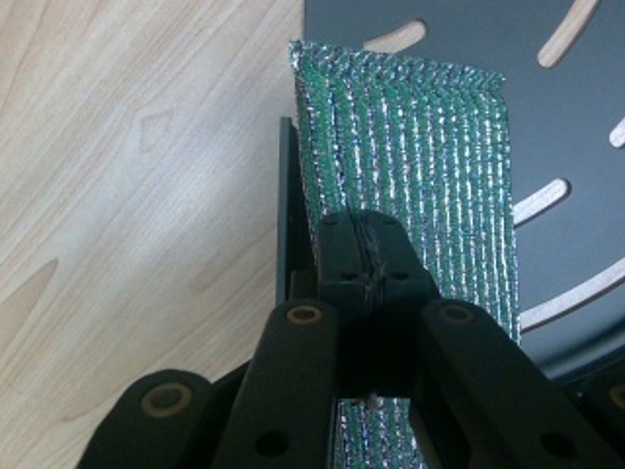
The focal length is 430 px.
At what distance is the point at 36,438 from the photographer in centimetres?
20.1

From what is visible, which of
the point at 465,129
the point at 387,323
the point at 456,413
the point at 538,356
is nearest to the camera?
the point at 456,413

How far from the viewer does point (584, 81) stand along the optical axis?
0.509ft

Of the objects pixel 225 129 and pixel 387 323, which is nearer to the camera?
pixel 387 323

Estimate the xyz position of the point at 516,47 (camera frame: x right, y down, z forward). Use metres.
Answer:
(0.076, -0.070, 0.156)

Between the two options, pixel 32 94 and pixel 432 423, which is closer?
pixel 432 423

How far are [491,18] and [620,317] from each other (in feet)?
0.41

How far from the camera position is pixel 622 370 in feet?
0.52

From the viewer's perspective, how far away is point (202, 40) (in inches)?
6.67

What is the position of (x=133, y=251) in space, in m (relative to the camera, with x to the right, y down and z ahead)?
(-0.077, 0.007, 0.184)

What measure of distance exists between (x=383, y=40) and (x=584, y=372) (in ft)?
0.50

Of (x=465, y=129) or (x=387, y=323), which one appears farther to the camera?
(x=465, y=129)

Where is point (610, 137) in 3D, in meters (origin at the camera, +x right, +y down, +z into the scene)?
(0.112, -0.036, 0.157)

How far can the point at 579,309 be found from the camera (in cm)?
16.5

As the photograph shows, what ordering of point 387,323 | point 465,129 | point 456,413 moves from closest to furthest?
point 456,413 → point 387,323 → point 465,129

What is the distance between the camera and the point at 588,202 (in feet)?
0.53

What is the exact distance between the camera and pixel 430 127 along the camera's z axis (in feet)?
0.44

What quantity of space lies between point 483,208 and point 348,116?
0.06 metres

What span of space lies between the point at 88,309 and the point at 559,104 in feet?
0.70

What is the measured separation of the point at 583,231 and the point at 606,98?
0.164ft

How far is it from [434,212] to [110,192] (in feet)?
0.44

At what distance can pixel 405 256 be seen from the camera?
0.09m

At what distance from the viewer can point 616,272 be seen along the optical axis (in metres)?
0.16
